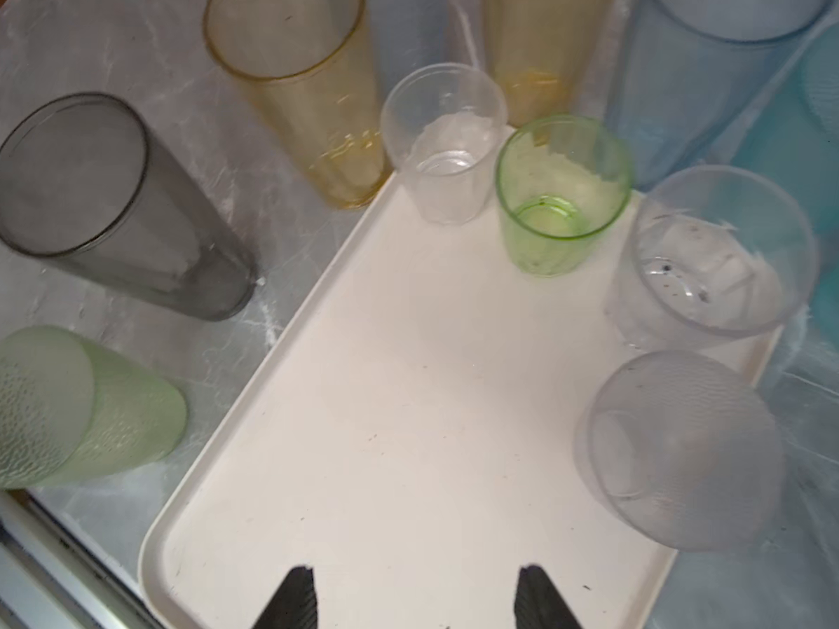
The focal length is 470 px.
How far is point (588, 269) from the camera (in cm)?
32.4
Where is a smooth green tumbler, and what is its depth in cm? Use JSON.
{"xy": [562, 207], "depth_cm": 33.5}
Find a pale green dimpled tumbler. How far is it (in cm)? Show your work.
Location: (62, 412)
Endpoints: (57, 328), (79, 478)
Span in the image = sqrt((79 - 57)^2 + (478 - 328)^2) = 152 px
Physical span ≈ 7.4 cm
Distance from the camera = focal length * physical span / span in the image = 470 * 7.4 / 152 = 22.9 cm
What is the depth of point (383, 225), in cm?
35.0
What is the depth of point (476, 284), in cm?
33.0
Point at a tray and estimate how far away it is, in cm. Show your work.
Location: (385, 464)
Endpoints: (281, 338), (656, 595)
Span in the image = sqrt((656 - 281)^2 + (595 - 338)^2) = 455 px
Physical span ≈ 27.3 cm
Distance from the camera = focal length * physical span / span in the image = 470 * 27.3 / 455 = 28.2 cm
